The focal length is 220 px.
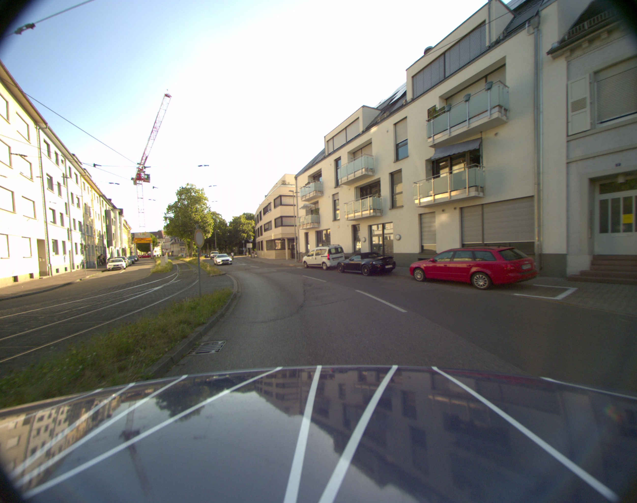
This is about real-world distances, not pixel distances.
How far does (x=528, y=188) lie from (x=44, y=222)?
3348cm

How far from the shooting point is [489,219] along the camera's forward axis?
1052 cm

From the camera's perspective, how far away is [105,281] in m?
16.6

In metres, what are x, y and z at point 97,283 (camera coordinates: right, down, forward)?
(-15.77, 2.06, 15.84)

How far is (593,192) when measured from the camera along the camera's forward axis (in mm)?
8057

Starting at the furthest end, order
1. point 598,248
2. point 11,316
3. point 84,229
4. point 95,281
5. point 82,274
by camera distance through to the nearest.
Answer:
point 84,229, point 82,274, point 95,281, point 598,248, point 11,316

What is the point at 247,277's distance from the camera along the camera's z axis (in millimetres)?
14958

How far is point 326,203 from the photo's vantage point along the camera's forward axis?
21780mm

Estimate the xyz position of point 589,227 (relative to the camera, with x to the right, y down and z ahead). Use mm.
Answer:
(9622, -954, 7979)

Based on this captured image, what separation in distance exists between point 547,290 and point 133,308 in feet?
47.6

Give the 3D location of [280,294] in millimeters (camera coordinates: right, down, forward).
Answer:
(-1522, 1569, 8753)

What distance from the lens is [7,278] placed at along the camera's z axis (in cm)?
1388

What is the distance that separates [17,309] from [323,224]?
1915 centimetres

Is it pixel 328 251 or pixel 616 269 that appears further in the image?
pixel 328 251

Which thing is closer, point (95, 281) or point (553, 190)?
point (553, 190)

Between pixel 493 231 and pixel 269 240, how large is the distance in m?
34.9

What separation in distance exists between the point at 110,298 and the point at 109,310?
2643 mm

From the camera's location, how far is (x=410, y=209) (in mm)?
13924

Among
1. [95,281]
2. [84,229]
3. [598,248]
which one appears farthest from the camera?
[84,229]

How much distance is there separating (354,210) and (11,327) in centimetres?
1637

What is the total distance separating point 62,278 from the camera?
60.7ft

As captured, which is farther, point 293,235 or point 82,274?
point 293,235

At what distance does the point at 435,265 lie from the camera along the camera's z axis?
30.5 feet
